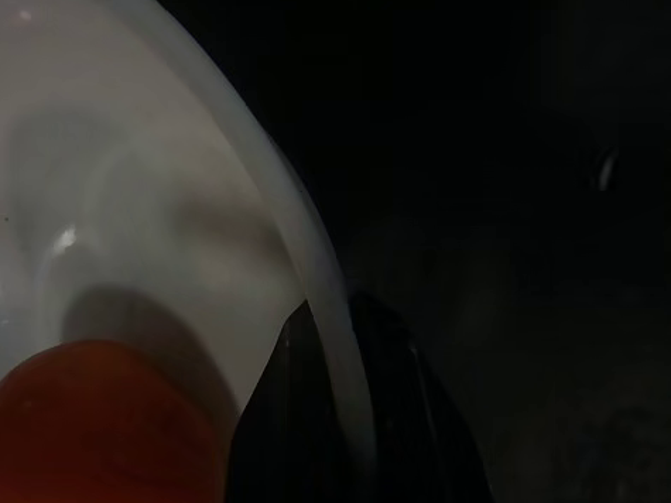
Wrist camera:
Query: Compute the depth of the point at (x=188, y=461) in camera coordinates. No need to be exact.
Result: Around 11 cm.
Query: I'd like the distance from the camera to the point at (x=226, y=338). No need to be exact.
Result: Around 13 cm.
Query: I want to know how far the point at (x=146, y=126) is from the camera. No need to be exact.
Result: Around 11 cm.
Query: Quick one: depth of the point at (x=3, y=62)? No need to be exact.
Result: Around 12 cm.
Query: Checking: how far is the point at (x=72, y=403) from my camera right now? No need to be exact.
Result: Around 11 cm.
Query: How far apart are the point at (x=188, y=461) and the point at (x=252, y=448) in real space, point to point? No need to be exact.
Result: Around 5 cm.
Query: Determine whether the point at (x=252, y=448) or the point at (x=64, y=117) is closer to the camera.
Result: The point at (x=252, y=448).
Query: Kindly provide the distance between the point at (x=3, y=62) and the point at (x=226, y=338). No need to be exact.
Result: Around 7 cm.
